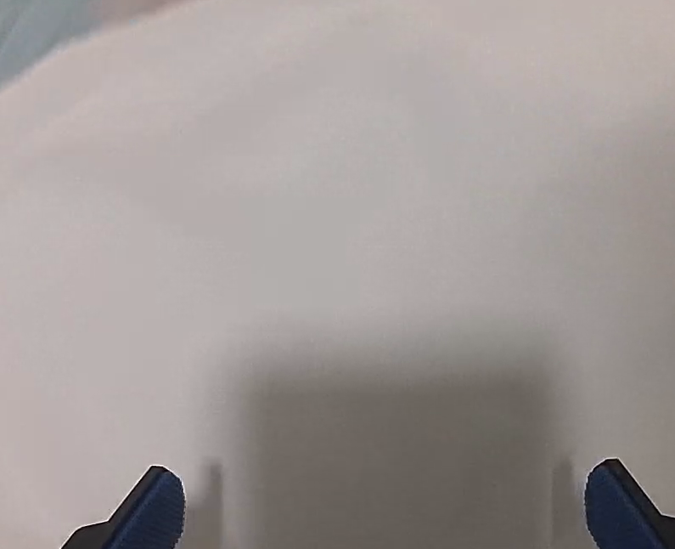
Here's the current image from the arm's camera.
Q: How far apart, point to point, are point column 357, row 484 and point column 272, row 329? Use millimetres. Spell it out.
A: fifty-two millimetres
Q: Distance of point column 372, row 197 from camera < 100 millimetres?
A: no
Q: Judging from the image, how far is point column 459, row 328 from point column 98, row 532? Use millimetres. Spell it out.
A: one hundred ten millimetres
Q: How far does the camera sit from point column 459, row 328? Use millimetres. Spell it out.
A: one hundred forty-nine millimetres
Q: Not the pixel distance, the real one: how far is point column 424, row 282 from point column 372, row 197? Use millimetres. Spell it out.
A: thirty-four millimetres
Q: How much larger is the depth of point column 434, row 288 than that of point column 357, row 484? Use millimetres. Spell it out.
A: twenty millimetres
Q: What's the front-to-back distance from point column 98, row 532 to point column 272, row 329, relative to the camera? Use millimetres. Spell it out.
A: seventy-two millimetres
